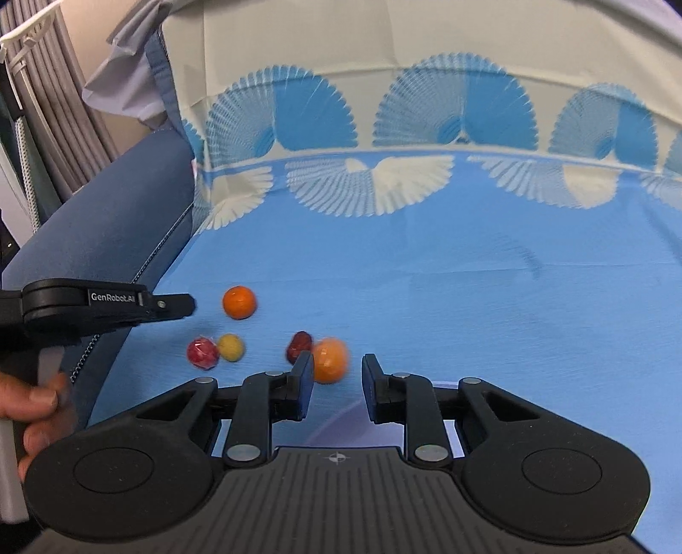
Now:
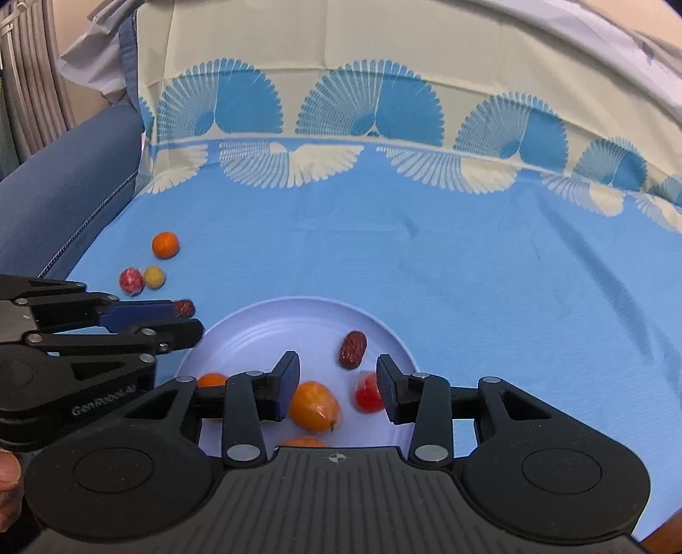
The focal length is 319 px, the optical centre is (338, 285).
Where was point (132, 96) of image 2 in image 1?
[174, 119]
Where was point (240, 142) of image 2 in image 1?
[309, 161]
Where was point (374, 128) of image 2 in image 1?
[462, 134]
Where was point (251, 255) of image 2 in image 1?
[349, 312]
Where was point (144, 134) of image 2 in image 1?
[194, 161]
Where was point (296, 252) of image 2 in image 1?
[406, 307]
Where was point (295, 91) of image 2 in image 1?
[366, 97]
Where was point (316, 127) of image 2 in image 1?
[396, 136]
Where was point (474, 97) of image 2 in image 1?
[564, 91]
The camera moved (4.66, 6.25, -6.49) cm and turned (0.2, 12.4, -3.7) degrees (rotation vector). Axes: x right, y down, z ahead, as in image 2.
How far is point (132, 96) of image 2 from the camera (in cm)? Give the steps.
Same point in image 1: (174, 119)
Lens distortion: too large to triangulate
Depth by eye ≈ 47.6 cm
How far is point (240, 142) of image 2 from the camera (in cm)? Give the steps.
Same point in image 1: (309, 161)
Lens distortion: too large to triangulate
Depth by eye ≈ 55.1 cm
